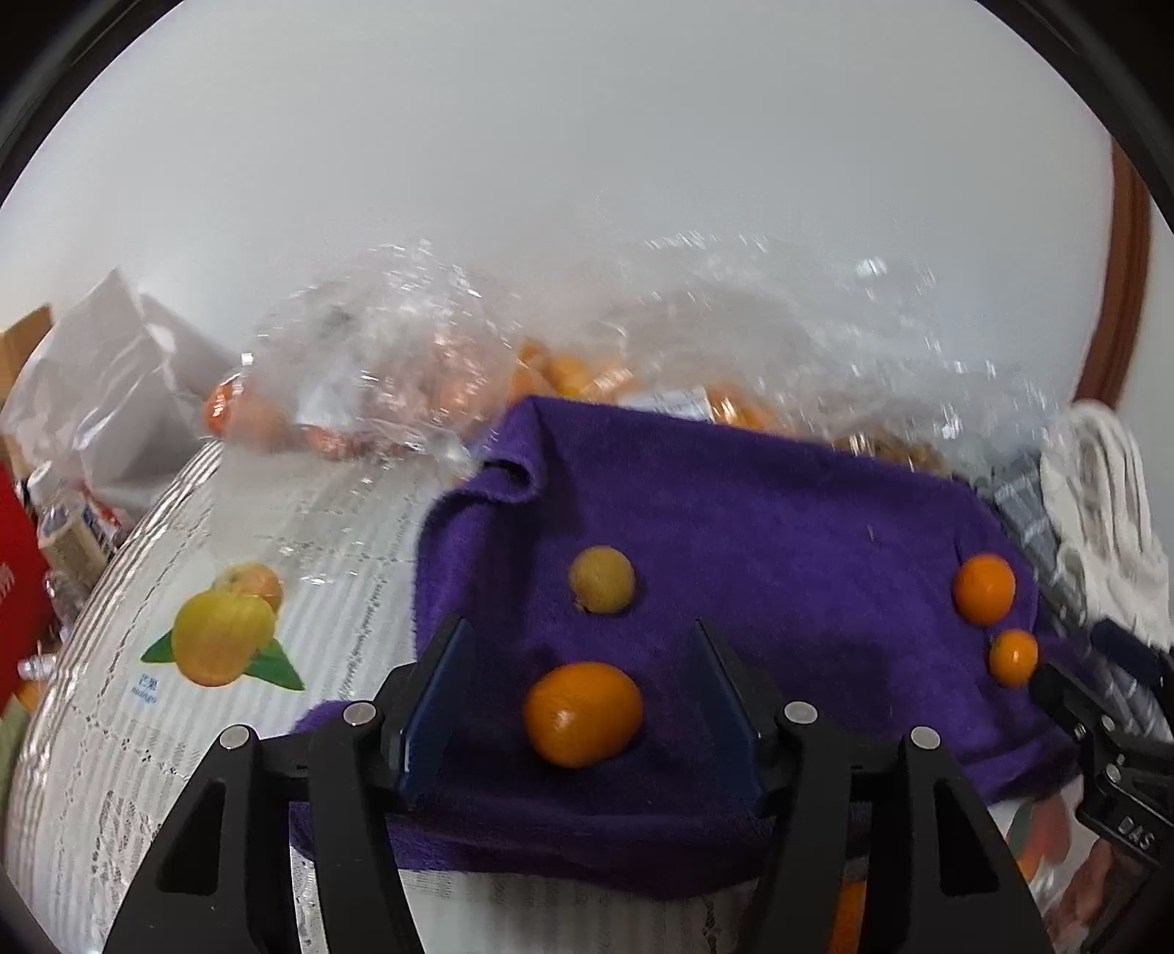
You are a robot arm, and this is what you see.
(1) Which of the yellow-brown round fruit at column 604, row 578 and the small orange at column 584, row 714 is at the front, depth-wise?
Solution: the small orange
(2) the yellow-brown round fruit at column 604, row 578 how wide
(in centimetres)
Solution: 2.6 cm
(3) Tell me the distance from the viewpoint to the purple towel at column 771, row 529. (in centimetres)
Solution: 22.9 cm
